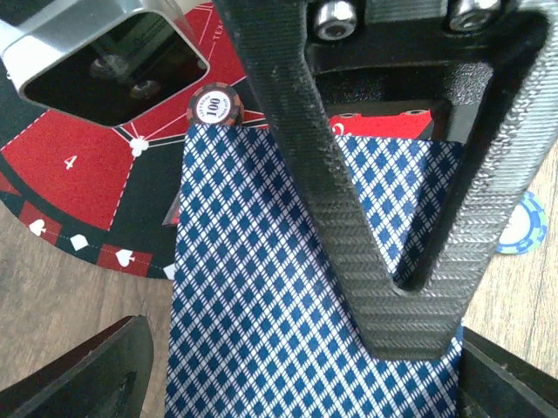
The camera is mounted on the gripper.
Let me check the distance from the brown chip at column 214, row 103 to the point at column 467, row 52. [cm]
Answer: 20.8 centimetres
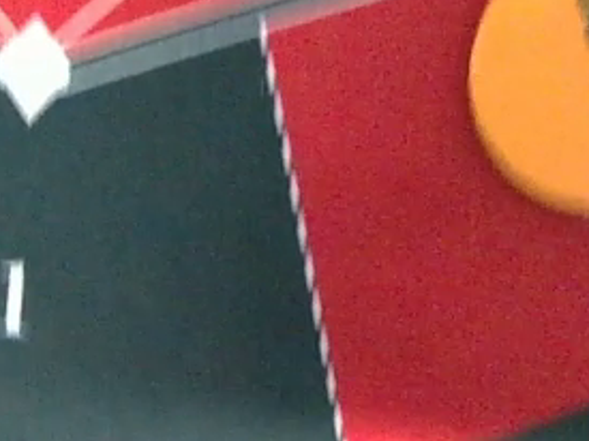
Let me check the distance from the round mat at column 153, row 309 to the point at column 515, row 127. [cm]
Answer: 7.6 centimetres
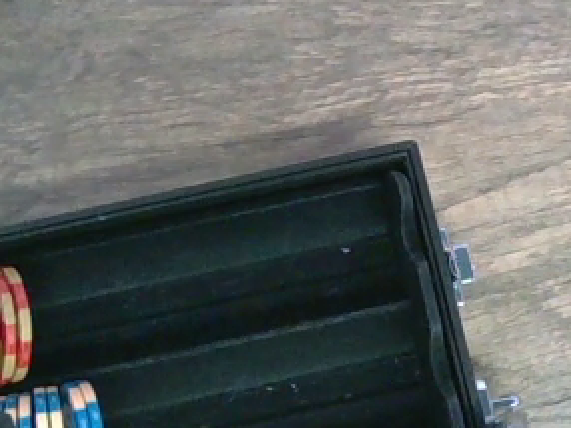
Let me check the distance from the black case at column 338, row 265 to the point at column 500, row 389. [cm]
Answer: 7.4 centimetres
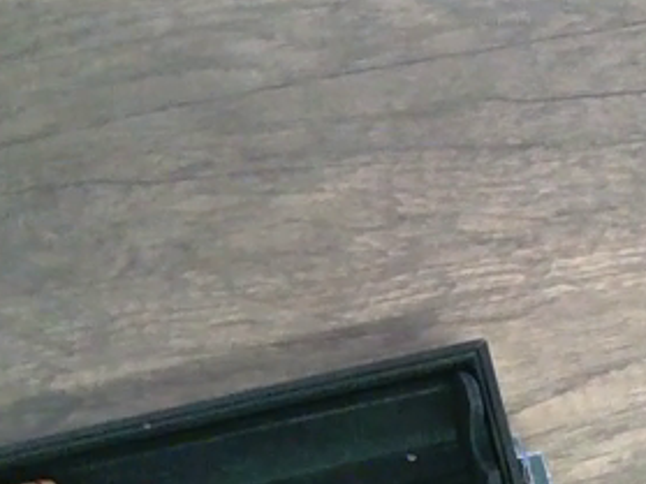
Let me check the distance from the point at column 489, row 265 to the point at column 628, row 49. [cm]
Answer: 11.1 centimetres
